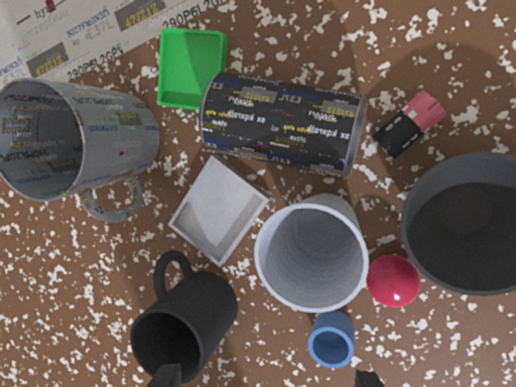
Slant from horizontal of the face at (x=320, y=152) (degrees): 23 deg
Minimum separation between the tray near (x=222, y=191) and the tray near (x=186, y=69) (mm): 40 mm
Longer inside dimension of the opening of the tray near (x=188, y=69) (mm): 64 mm
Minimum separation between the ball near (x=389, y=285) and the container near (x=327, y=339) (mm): 39 mm
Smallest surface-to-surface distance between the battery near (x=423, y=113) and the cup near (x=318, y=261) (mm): 51 mm
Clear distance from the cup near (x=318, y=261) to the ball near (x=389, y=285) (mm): 19 mm
